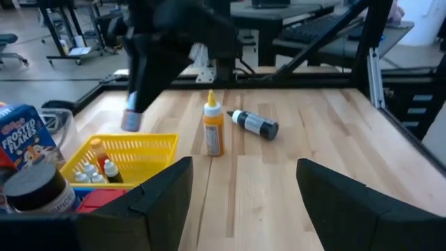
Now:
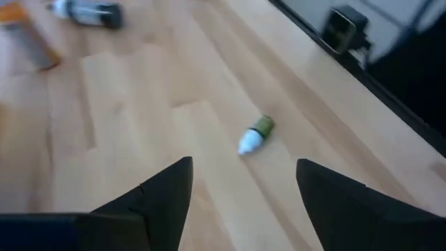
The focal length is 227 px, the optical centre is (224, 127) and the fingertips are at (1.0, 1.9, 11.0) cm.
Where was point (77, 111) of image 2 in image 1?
[225, 198]
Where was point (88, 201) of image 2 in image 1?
out of view
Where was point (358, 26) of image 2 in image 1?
out of view
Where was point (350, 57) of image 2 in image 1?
out of view
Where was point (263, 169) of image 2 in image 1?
out of view
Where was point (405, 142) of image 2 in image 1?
out of view
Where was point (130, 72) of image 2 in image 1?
[273, 180]
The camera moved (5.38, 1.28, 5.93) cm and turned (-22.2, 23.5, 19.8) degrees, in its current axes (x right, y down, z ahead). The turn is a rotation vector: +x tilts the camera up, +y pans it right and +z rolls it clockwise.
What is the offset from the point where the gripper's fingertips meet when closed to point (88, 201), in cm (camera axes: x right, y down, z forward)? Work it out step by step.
In image 1: out of view, so can't triangulate
Depth ≈ 20.6 cm
Right of the camera ≈ -12.6 cm
Down from the camera ≈ 6.8 cm
Offset = (right, down, depth) - fingertips = (-12.6, 6.8, 20.6) - (1.0, 1.9, 11.0) = (-13.6, 4.9, 9.6) cm
Between the fingers? no
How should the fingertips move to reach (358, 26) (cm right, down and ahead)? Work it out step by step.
In image 1: out of view, so can't triangulate
Depth ≈ 26.6 cm
Right of the camera ≈ 15.9 cm
Down from the camera ≈ -12.0 cm
Offset = (right, down, depth) - fingertips = (15.9, -12.0, 26.6) - (1.0, 1.9, 11.0) = (14.9, -13.9, 15.6) cm
Between the fingers? no
